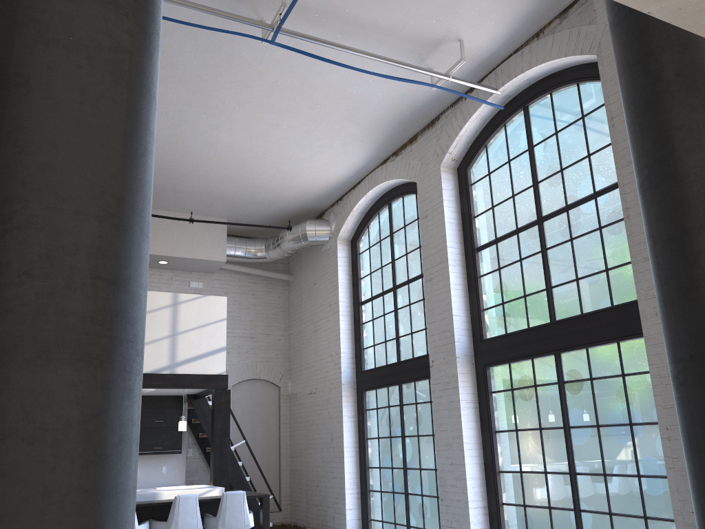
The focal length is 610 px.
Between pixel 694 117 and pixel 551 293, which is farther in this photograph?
pixel 551 293

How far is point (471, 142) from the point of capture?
24.7 ft

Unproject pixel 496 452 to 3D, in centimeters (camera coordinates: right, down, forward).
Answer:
(158, 196, 670)

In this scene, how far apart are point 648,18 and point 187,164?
682 cm

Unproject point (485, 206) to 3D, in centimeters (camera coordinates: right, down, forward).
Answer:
(159, -80, 730)

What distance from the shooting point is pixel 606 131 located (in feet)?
19.0

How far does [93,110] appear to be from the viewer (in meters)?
1.69

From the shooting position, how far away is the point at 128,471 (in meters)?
1.60

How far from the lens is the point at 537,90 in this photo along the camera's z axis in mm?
6586

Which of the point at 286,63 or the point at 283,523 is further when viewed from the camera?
the point at 283,523

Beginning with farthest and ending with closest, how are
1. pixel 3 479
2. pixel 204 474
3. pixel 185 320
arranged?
pixel 204 474 > pixel 185 320 > pixel 3 479

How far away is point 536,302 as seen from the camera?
6396mm

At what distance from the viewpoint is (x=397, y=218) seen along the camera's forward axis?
915 cm

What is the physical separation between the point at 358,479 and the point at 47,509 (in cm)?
838

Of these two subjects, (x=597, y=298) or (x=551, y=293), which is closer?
(x=597, y=298)

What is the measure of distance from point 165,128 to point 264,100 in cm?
147

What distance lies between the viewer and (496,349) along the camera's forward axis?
22.3ft

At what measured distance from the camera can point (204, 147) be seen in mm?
8401

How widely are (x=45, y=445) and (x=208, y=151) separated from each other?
7520 millimetres

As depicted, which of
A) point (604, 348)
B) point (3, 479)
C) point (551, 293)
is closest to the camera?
point (3, 479)

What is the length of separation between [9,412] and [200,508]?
21.1 ft

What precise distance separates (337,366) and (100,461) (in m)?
8.37

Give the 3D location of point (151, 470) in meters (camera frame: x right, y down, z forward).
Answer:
(-3.22, 3.16, 9.80)
